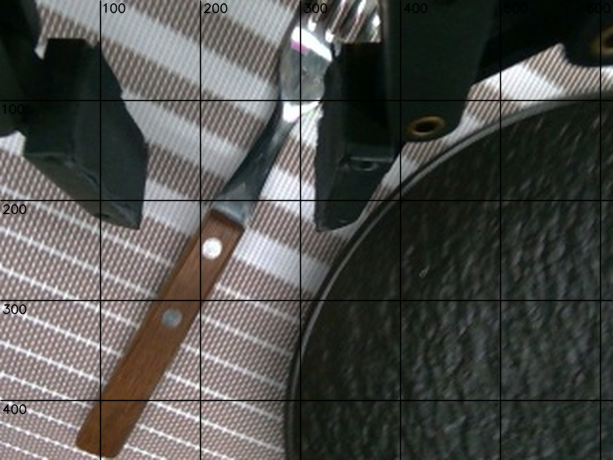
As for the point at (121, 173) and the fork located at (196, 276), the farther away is the fork located at (196, 276).
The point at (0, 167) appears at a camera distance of 4.9 inches.
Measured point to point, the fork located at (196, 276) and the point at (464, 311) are 3.7 inches apart.
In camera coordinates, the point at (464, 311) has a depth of 6.0 inches.
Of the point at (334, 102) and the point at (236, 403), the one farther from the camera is the point at (236, 403).
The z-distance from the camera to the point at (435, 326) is 6.0 inches.
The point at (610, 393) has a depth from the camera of 6.7 inches.
